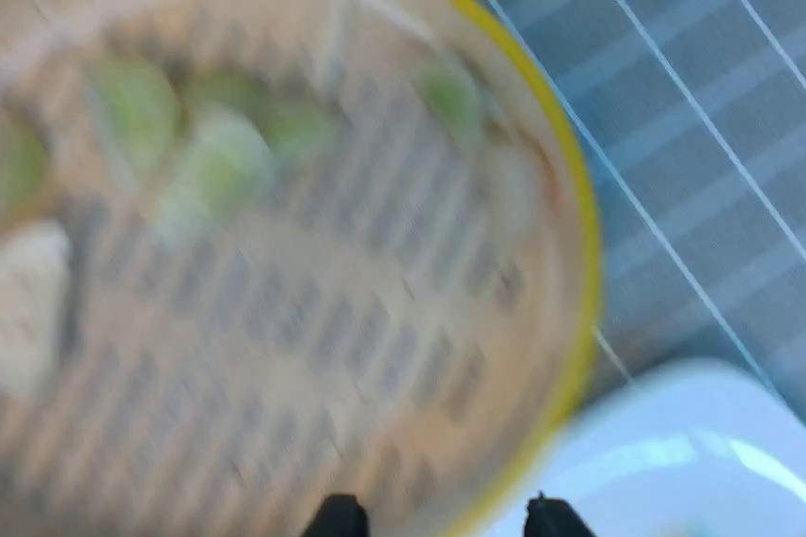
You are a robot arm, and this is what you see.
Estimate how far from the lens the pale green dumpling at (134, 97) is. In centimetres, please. approx. 29 centimetres
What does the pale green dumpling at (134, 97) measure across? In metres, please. approx. 0.03 metres
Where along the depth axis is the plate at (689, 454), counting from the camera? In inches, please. approx. 13 inches
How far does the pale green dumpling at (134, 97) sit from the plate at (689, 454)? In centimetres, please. approx. 25 centimetres
